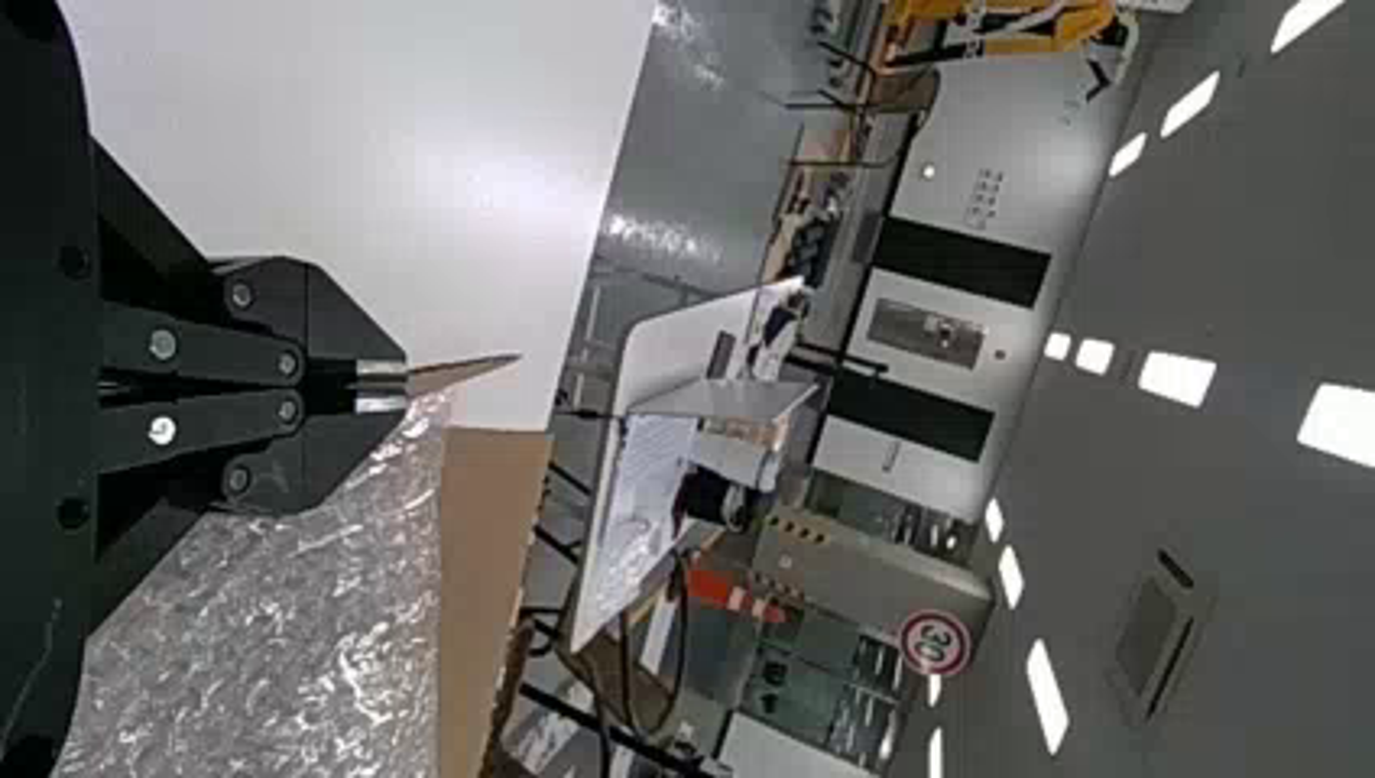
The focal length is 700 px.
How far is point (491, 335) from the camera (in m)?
0.505
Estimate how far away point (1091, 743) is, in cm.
398.6
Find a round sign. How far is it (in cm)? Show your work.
Location: (938, 643)
Opposite edges: (903, 641), (971, 641)
Span in pixels = 971 - 903 = 68 px
Physical span ~ 43.2 cm
Distance = focal length * physical span / span in pixels = 700 * 43.2 / 68 = 444.7 cm
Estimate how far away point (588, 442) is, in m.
2.705
